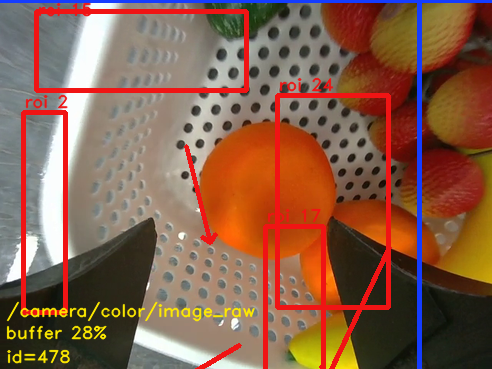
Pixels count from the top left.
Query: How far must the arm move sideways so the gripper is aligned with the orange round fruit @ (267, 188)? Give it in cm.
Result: The sideways correction needed to align the end effector with the orange round fruit @ (267, 188) is 1.3 cm to the right.
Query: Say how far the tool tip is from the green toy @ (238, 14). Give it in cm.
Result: The gap between the jaw tips and the green toy @ (238, 14) is about 9.8 cm.
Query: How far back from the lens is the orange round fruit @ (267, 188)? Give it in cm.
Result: From the lens, the orange round fruit @ (267, 188) is about 13.9 cm away.
